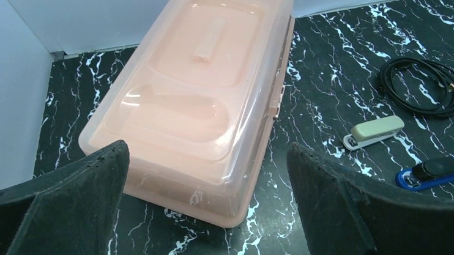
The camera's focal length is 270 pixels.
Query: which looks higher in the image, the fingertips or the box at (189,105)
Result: the box at (189,105)
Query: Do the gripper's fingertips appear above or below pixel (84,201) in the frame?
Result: above
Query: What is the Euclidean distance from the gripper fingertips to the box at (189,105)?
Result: roughly 16.2 cm
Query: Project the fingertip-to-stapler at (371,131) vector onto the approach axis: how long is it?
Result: roughly 18.4 cm
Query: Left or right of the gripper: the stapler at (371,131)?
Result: right
